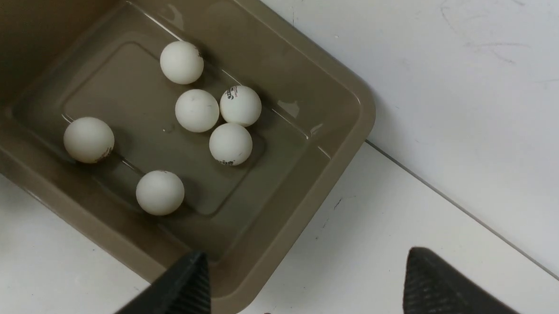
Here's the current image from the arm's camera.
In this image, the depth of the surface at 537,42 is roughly 25 cm.
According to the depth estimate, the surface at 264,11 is 38 cm from the camera.
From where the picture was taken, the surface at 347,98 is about 38 cm away.
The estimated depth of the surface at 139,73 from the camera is 44 cm.
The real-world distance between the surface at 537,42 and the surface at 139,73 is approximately 35 cm.
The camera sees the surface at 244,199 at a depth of 42 cm.
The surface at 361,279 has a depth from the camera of 42 cm.
